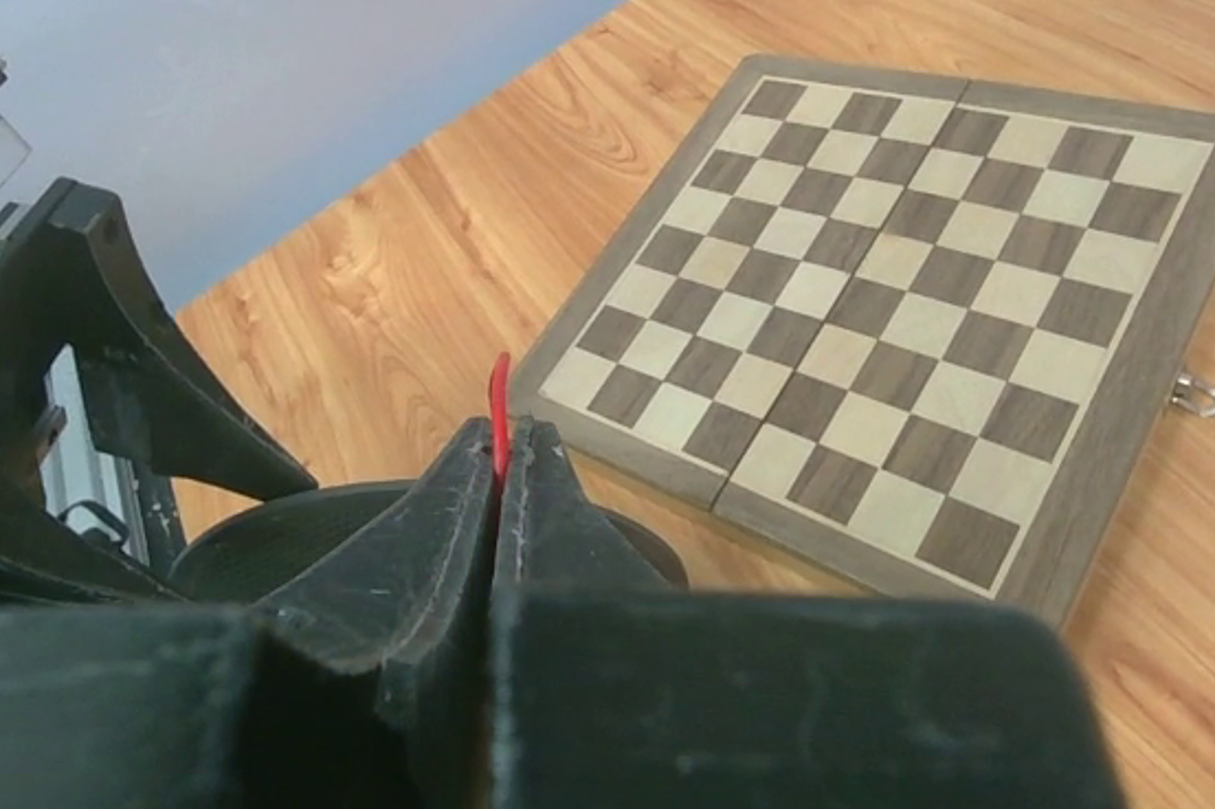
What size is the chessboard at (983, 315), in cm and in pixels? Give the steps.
Physical size ≈ 28.8 cm
Opposite edges: (663, 168), (1166, 400)
Size in pixels = √((1166 − 663)² + (400 − 168)²) = 554 px
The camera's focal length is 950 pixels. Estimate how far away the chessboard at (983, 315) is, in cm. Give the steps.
Distance from the camera = focal length × physical size / size in pixels = 950 × 28.8 / 554 = 49.4 cm
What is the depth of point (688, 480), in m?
0.443
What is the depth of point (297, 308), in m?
0.672
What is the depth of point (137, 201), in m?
0.695
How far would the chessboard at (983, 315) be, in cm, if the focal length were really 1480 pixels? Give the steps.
Distance from the camera = focal length × physical size / size in pixels = 1480 × 28.8 / 554 = 76.9 cm
